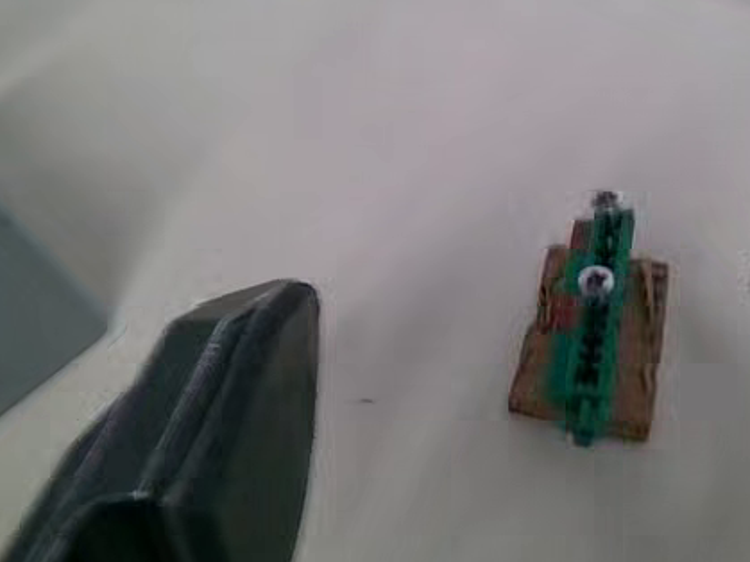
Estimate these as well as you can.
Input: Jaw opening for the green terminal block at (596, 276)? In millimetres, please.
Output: A gripper closing on the green terminal block at (596, 276) needs an opening of about 11 millimetres.
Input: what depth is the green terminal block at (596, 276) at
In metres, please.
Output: Seen from the camera, the green terminal block at (596, 276) lies at a depth of 0.125 metres.
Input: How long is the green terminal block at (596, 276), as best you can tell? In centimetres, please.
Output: The object referred to as the green terminal block at (596, 276) is roughly 4.8 centimetres long.
